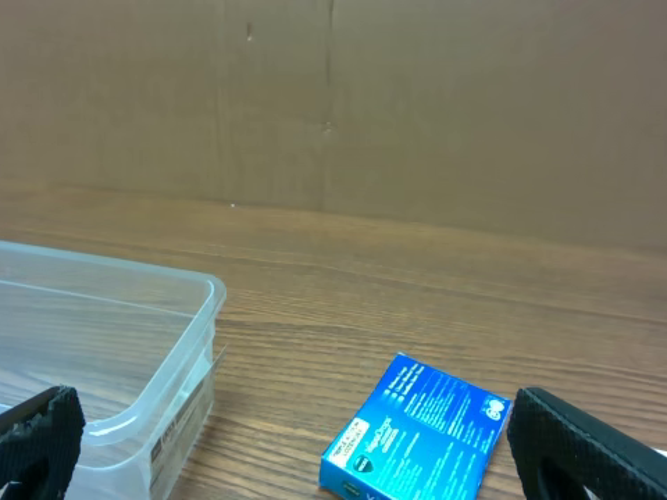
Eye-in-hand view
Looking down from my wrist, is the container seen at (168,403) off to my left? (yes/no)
Yes
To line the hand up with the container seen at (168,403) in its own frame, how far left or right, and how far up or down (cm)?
6.2 cm to the left, 9.7 cm down
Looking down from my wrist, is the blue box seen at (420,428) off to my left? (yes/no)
No
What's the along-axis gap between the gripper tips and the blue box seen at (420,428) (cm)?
13.4 cm
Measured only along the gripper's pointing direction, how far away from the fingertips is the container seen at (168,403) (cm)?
10.4 cm
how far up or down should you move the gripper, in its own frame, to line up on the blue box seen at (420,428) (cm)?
14.5 cm down
